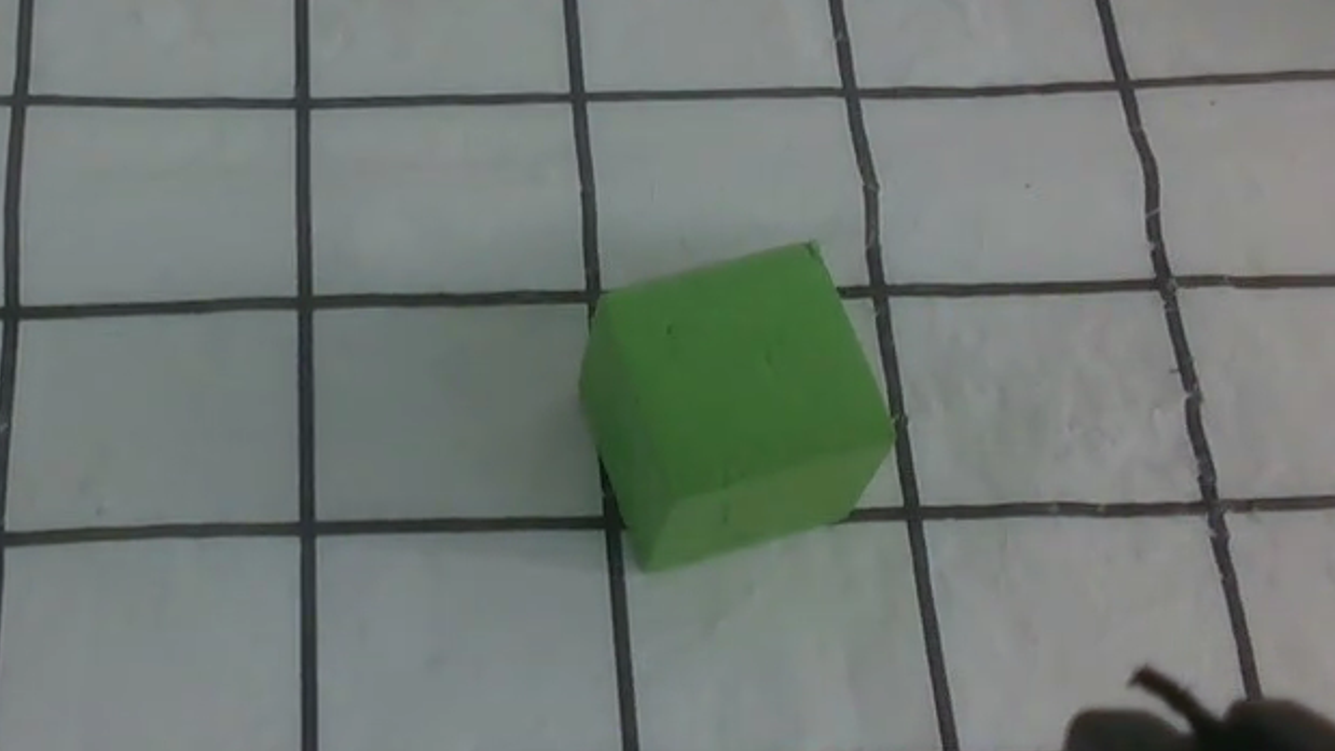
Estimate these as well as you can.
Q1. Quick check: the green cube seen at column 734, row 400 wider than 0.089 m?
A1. no

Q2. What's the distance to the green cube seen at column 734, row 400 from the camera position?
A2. 0.283 m from the camera.

